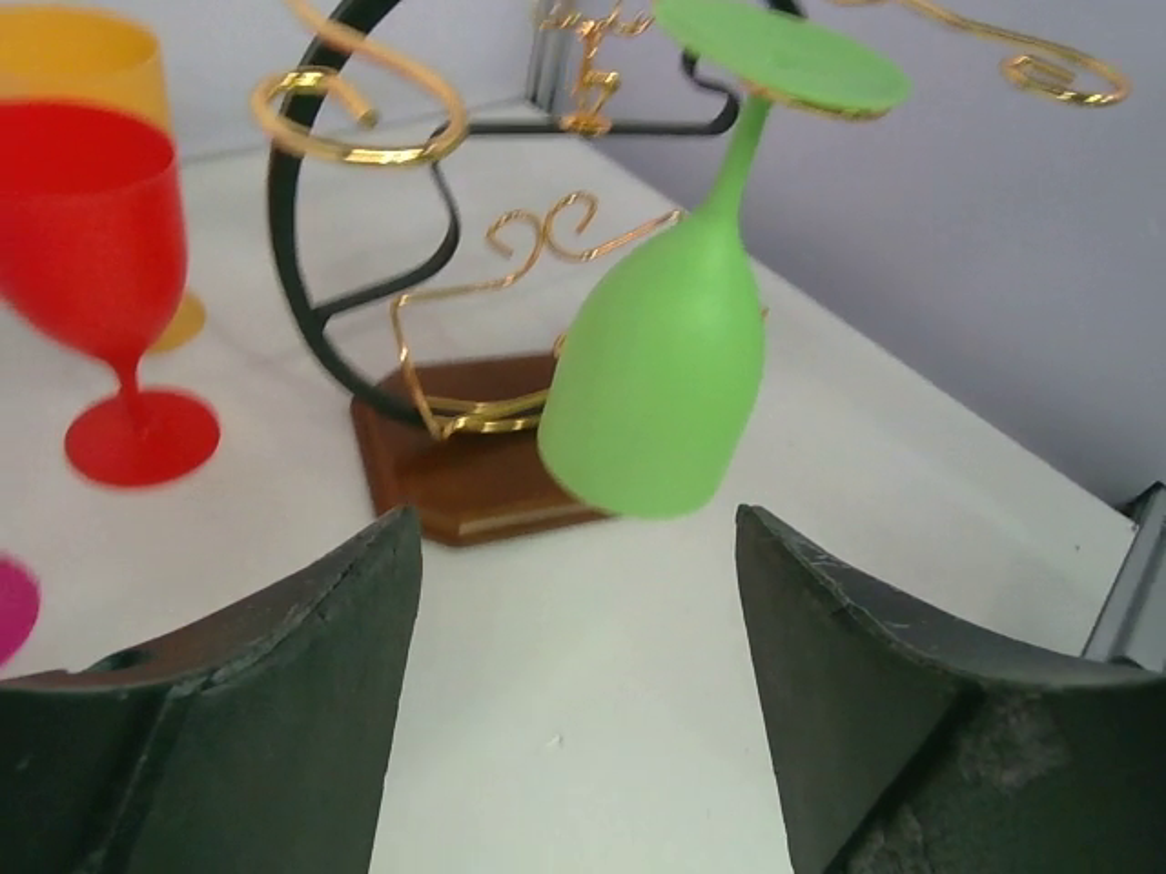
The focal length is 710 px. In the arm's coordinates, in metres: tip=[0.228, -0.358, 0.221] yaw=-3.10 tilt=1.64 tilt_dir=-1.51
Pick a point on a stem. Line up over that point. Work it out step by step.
Stem: at (726, 195)
Spot straight below the gripper: (465, 817)
Error right in the picture ≈ 0.042 m
Error up in the picture ≈ 0.120 m
Picture right, in the arm's axes = (cos(yaw), sin(yaw)) = (cos(-3.10), sin(-3.10)) = (-0.999, -0.042)
Picture up, in the arm's axes = (-sin(yaw), cos(yaw)) = (0.042, -0.999)
Move = error right * picture right + error up * picture up = 0.042 * (-0.999, -0.042) + 0.120 * (0.042, -0.999) = (-0.037, -0.122) m
Goal = tip + move = (0.228, -0.358) + (-0.037, -0.122) = (0.191, -0.480) m
Distance to move = sqrt((-0.037)^2 + (-0.122)^2) = 0.127 m
Lined up already (within 0.02 m)? 0.127 >= 0.02, so no
